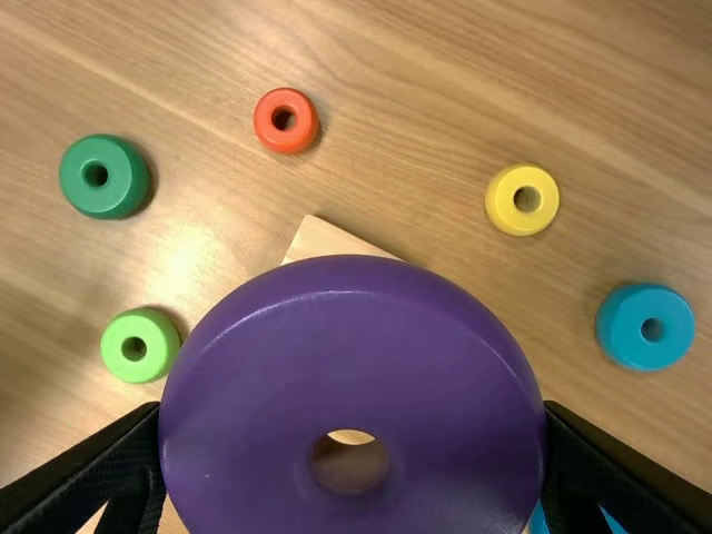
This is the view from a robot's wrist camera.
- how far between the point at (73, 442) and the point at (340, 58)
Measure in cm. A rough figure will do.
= 35
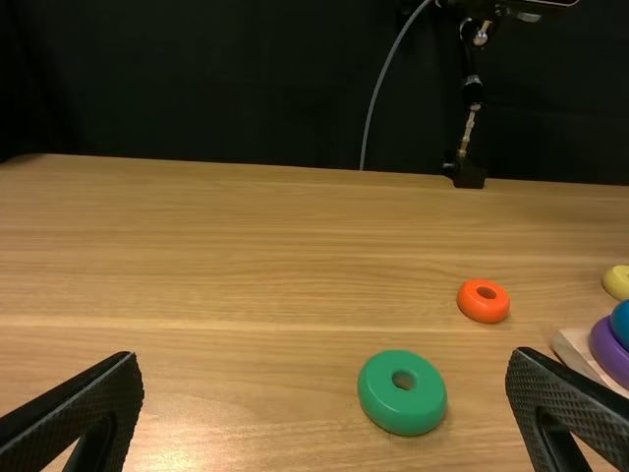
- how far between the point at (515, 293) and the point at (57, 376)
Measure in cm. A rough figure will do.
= 38
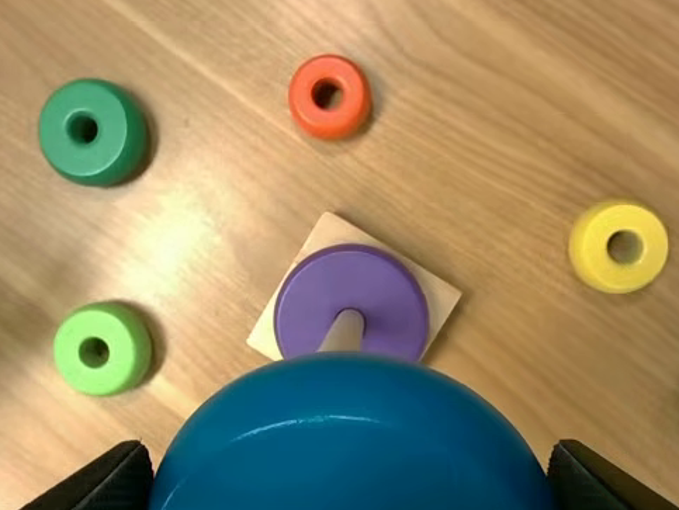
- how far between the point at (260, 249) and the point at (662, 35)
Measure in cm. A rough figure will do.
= 24
